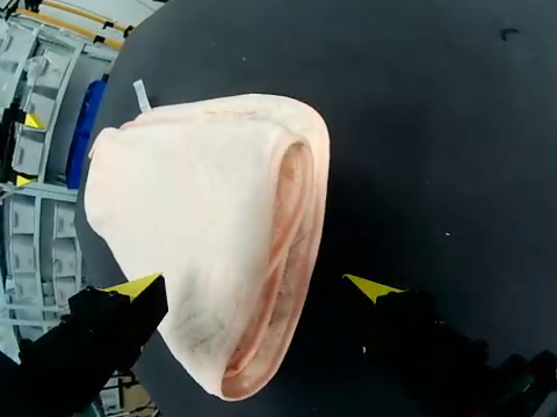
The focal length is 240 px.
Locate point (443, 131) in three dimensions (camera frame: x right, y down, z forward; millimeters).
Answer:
(85, -37, 99)

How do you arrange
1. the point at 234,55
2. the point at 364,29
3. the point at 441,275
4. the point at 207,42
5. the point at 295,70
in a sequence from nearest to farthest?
1. the point at 441,275
2. the point at 364,29
3. the point at 295,70
4. the point at 234,55
5. the point at 207,42

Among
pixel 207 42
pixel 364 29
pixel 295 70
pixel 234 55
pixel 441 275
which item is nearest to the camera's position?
pixel 441 275

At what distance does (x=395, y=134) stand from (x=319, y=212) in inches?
2.31

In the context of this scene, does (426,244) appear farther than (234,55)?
No

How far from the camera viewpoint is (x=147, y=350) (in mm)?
256

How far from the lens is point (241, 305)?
0.341ft

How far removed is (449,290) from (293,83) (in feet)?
0.525

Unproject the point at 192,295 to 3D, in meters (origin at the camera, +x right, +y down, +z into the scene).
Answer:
(-0.048, 0.050, 0.125)

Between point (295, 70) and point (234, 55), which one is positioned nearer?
point (295, 70)

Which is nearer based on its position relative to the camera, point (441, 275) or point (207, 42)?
point (441, 275)

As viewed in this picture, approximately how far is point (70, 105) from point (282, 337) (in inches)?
95.91

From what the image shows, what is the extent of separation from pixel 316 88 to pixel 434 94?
77mm

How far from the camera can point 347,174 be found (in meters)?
0.131

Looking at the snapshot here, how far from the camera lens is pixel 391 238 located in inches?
4.46

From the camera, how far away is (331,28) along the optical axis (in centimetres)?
14.0

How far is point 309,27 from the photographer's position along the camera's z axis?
15.1 cm

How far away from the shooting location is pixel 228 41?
211 millimetres

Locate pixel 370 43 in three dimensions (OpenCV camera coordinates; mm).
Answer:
(62, -104, 122)

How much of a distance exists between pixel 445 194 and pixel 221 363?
135 mm

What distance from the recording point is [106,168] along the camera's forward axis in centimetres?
25.5

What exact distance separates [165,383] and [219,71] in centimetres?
37.5

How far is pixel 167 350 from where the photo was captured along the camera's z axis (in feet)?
0.734
